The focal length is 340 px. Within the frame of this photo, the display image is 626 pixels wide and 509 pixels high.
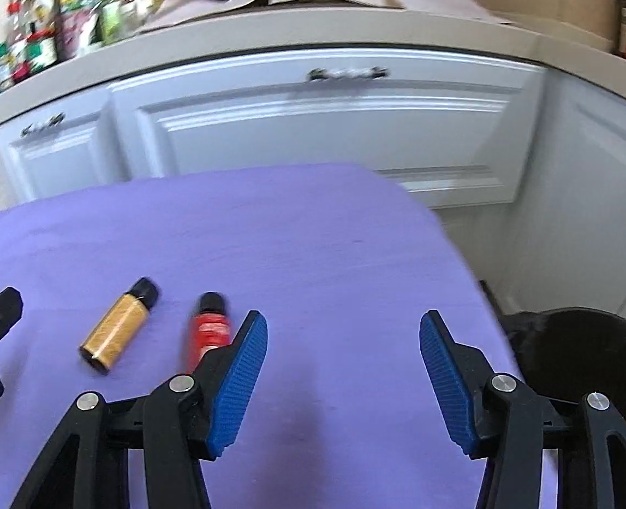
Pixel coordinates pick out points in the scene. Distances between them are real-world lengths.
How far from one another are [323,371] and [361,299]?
0.184ft

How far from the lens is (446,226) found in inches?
28.86

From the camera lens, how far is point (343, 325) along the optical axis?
0.19 m

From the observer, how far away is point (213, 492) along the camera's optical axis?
122mm

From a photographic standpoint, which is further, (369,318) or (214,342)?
(369,318)

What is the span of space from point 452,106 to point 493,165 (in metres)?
0.17

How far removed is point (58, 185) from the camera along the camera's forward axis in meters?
0.56

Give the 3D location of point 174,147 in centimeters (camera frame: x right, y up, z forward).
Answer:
(-23.5, 17.4, 51.0)

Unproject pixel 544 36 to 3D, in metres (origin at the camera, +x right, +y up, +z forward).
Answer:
(0.429, 0.408, 0.421)

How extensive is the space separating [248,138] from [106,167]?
0.30 metres

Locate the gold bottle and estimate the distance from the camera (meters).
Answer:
[120, 326], 0.180 meters

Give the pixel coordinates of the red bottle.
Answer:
(209,327)

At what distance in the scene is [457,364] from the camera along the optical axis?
83 mm

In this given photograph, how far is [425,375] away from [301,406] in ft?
0.22

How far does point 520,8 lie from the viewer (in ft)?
1.89

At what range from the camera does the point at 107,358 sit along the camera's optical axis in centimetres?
16.5

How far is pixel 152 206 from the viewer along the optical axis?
30.9 cm

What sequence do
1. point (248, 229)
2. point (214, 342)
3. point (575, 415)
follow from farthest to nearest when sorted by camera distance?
1. point (248, 229)
2. point (214, 342)
3. point (575, 415)

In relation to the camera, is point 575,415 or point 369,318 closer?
point 575,415
